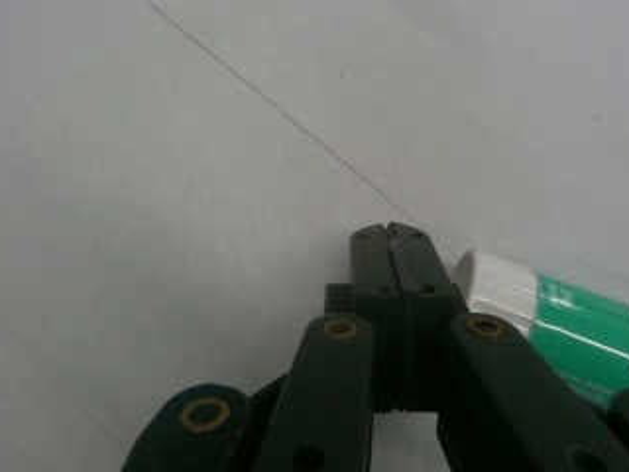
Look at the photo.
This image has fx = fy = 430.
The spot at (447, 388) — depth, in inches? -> 2.7
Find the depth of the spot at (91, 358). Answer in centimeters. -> 11.4
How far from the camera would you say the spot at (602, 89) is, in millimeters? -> 121
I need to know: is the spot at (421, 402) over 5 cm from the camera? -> Yes
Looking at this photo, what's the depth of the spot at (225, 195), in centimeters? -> 12.1
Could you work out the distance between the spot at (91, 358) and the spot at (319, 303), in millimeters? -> 60
